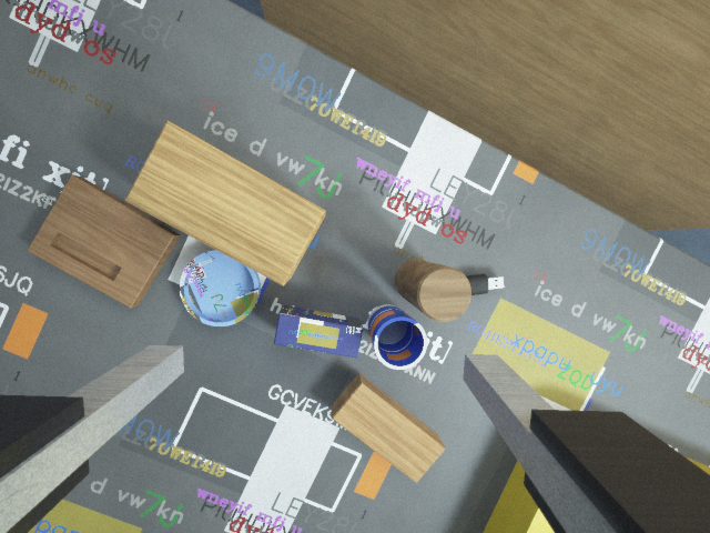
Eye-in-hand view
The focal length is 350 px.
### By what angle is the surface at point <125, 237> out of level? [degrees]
0

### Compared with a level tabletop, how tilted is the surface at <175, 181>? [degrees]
0

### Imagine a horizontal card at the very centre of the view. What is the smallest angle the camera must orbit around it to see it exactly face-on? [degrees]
7

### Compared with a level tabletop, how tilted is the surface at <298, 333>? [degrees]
0

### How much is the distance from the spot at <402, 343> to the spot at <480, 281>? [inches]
3

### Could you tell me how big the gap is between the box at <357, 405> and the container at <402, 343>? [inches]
1

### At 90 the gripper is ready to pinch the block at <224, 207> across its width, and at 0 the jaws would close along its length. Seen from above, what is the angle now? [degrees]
28

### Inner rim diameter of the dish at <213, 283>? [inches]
2

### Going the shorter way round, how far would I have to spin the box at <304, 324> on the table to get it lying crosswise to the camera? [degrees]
11

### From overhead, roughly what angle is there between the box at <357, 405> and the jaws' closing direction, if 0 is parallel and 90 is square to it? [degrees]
38

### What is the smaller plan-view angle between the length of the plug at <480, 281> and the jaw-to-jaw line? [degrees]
8

